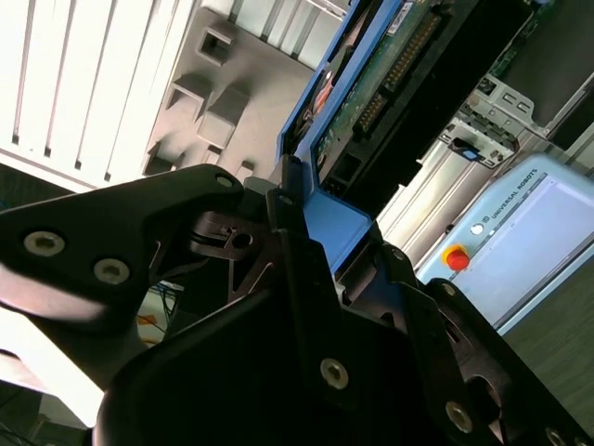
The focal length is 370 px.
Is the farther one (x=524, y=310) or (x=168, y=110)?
(x=524, y=310)

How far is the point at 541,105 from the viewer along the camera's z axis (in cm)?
33.0

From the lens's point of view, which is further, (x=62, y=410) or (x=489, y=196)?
(x=62, y=410)

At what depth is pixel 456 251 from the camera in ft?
1.681

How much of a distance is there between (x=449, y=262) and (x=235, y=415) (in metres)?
0.506

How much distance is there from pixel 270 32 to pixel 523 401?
0.422m

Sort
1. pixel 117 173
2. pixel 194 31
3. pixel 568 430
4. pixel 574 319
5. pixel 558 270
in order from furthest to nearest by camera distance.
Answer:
pixel 574 319, pixel 558 270, pixel 117 173, pixel 194 31, pixel 568 430

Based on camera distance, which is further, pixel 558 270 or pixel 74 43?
pixel 558 270

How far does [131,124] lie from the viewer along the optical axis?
0.469 meters

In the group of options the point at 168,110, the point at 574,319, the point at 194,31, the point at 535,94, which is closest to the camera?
the point at 535,94

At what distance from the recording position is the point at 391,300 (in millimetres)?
107

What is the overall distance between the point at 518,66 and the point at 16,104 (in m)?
0.599

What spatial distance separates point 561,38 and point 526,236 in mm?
270

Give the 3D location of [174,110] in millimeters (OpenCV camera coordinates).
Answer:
(-151, -136, 451)

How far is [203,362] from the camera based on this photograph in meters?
0.065

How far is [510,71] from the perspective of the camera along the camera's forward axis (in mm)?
412

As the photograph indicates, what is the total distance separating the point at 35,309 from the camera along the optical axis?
0.065 metres

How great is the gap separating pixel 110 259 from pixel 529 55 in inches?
18.45

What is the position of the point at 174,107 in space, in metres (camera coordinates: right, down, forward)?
(-0.150, -0.139, 0.449)

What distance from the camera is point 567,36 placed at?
13.69 inches

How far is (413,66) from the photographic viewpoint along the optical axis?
115mm

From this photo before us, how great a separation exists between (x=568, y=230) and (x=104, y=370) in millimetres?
626

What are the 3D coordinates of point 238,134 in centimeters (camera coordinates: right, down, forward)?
(-7.3, -11.0, 46.5)
